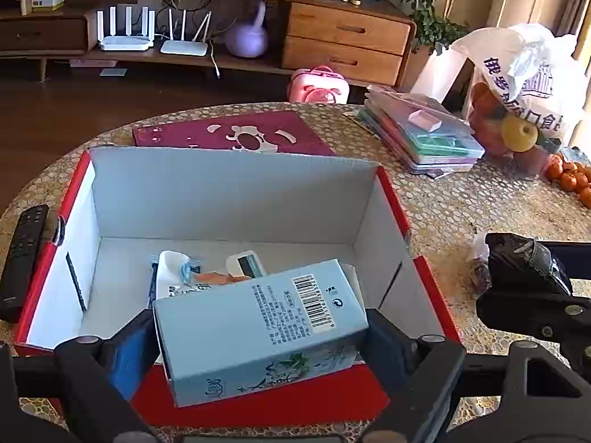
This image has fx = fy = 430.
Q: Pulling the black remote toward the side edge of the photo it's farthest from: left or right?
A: Right.
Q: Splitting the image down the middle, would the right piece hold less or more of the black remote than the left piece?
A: Less.
